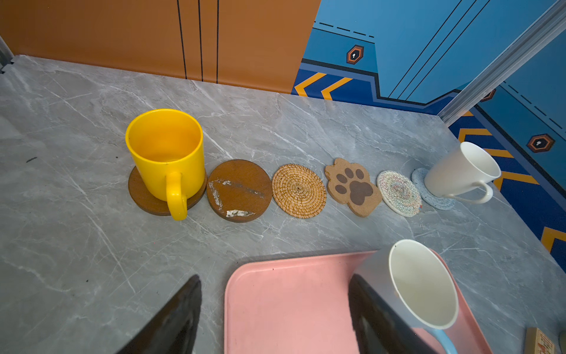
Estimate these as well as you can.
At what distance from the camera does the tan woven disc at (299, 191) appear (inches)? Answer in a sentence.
Looking through the camera, the tan woven disc at (299, 191) is about 14.4 inches away.
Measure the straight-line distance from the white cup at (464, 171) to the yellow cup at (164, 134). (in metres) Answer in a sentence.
The Euclidean distance from the white cup at (464, 171) to the yellow cup at (164, 134) measures 0.527 metres.
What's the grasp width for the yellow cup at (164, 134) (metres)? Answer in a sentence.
The yellow cup at (164, 134) is roughly 0.078 metres across.
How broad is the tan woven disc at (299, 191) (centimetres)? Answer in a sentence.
In reality, the tan woven disc at (299, 191) is 10.6 centimetres wide.
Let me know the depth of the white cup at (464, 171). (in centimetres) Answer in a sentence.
The depth of the white cup at (464, 171) is 37.9 centimetres.
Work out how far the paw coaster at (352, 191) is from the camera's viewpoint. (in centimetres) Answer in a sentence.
From where the picture was taken, the paw coaster at (352, 191) is about 39.7 centimetres away.
